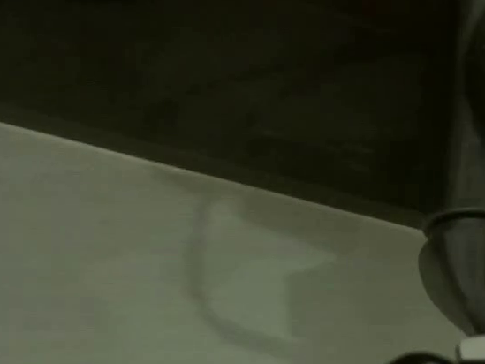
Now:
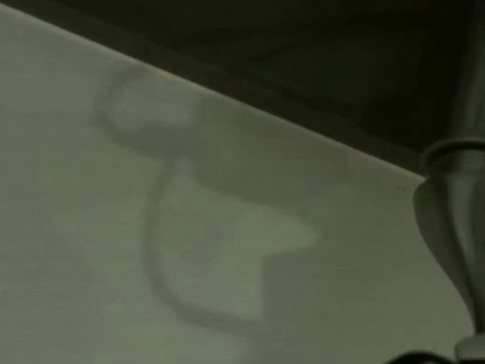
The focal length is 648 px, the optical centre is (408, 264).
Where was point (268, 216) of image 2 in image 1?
[291, 290]
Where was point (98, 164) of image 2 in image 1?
[133, 264]
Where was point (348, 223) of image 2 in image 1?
[367, 287]
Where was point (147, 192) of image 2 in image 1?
[180, 282]
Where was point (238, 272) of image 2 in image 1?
[269, 346]
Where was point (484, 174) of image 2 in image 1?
[479, 240]
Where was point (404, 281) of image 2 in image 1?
[426, 334]
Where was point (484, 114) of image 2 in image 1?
[473, 184]
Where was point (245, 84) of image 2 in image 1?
[257, 172]
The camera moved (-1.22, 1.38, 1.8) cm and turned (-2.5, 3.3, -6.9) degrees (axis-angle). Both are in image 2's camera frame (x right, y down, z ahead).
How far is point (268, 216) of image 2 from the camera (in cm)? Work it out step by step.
Match in image 1: (291, 290)
Lens distortion: small
Without the rotation = (291, 290) rotated by (2.5, -3.3, 6.9) degrees = (252, 245)
Parallax in y = 245 - 216 = 29 px
Pixels from centre = 245 - 264 = -19 px
Depth = (focal length * move down - pixels from centre * move ahead) / parallax = (648 * 1.38 - (-19) * 1.8) / 29 = (894.24 - (-34.2)) / 29 = 928.44 / 29 = 32.0 cm
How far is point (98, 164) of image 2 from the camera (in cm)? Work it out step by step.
Match in image 1: (133, 264)
Lens distortion: small
Without the rotation = (133, 264) rotated by (2.5, -3.3, 6.9) degrees = (91, 199)
Parallax in y = 199 - 164 = 35 px
Pixels from centre = 199 - 264 = -65 px
Depth = (focal length * move down - pixels from centre * move ahead) / parallax = (648 * 1.38 - (-65) * 1.8) / 35 = (894.24 - (-117)) / 35 = 1011.24 / 35 = 28.9 cm
